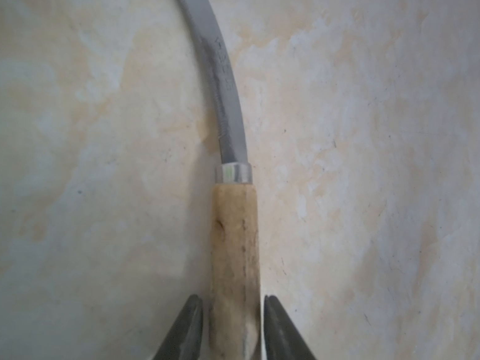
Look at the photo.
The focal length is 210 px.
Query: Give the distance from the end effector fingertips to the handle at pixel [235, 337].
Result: About 2.0 centimeters
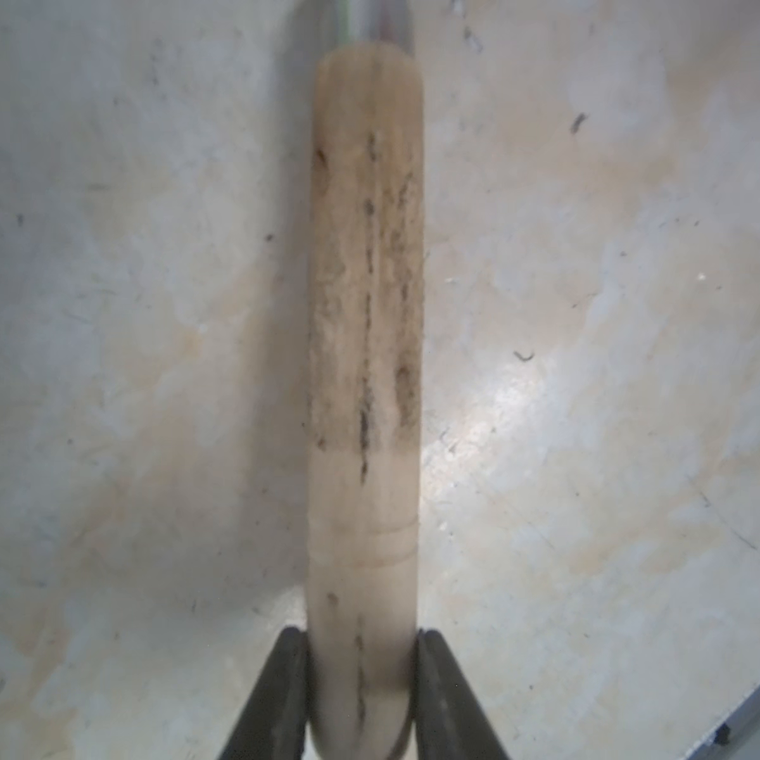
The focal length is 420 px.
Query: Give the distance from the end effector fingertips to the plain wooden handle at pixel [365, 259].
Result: About 7.7 centimeters
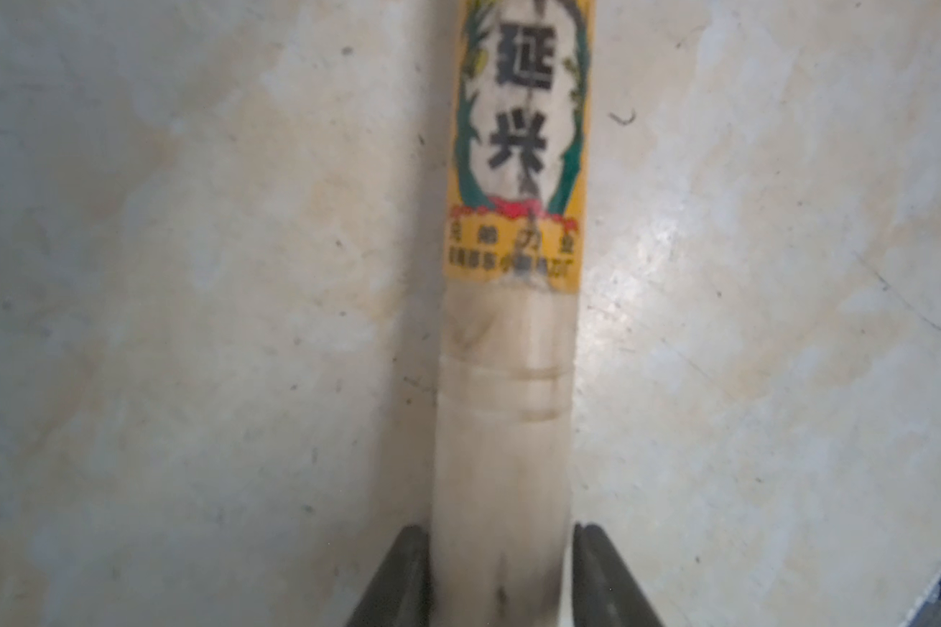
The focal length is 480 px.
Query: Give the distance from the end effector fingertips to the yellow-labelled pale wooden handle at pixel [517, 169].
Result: About 6.9 centimeters
